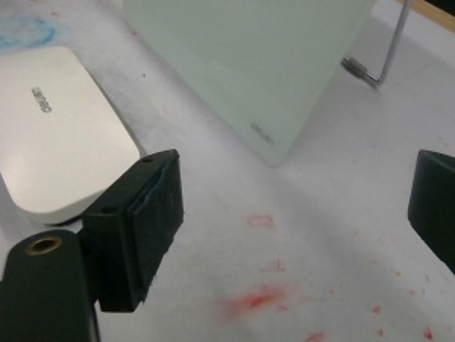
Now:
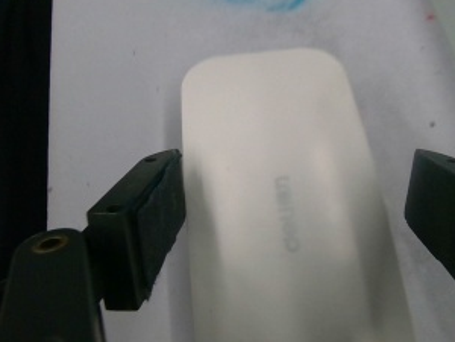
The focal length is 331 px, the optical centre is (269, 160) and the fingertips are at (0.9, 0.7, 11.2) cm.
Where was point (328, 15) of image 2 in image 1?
[69, 43]
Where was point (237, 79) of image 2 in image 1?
[3, 65]
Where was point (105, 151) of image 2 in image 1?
out of view
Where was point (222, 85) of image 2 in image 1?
out of view
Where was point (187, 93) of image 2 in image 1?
out of view
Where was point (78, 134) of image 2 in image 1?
out of view
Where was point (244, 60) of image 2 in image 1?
[7, 58]
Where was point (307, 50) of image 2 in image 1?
[48, 48]
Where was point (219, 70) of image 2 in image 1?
out of view
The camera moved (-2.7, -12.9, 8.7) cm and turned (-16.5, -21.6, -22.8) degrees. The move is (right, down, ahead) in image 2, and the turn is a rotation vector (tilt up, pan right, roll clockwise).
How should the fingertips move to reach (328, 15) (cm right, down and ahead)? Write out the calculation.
Same point in image 1: (69, 43)
Lens distortion: small
Corrected for the turn = (69, 43) rotated by (16.5, 21.6, 22.8) degrees = (271, -107)
Shift in y = -107 − 15 = -122 px
Pixels from centre = -107 − 160 = -267 px
Depth = (focal length × move down − pixels from centre × move ahead) ÷ shift = (331 × (-12.9) − (-267) × 8.7) ÷ (-122) = (-4269.9 − (-2322.9)) ÷ (-122) = -1947 ÷ (-122) = 16.0 cm
Right of the camera = (x − centre x) × depth ÷ focal length = (328 − 269) × 16.0 ÷ 331 = 2.9 cm
Down from the camera = (y − centre y) × depth ÷ focal length = (15 − 160) × 16.0 ÷ 331 = -7.0 cm
From the fingertips = (right, down, depth) − fingertips = (2.9, -7.0, 16.0) − (0.9, 0.7, 11.2) = (2.0, -7.7, 4.8) cm
Would closing now pinch that exact spot? no
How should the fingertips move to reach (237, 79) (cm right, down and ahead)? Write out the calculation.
Same point in image 1: (3, 65)
Lens distortion: small
Corrected for the turn = (3, 65) rotated by (16.5, 21.6, 22.8) degrees = (209, -94)
Shift in y = -94 − 79 = -173 px
Pixels from centre = -94 − 160 = -254 px
Depth = (focal length × move down − pixels from centre × move ahead) ÷ shift = (331 × (-12.9) − (-254) × 8.7) ÷ (-173) = (-4269.9 − (-2209.8)) ÷ (-173) = -2060.1 ÷ (-173) = 11.9 cm
Right of the camera = (x − centre x) × depth ÷ focal length = (237 − 269) × 11.9 ÷ 331 = -1.2 cm
Down from the camera = (y − centre y) × depth ÷ focal length = (79 − 160) × 11.9 ÷ 331 = -2.9 cm
From the fingertips = (right, down, depth) − fingertips = (-1.2, -2.9, 11.9) − (0.9, 0.7, 11.2) = (-2.1, -3.6, 0.7) cm
Would closing now pinch that exact spot? no
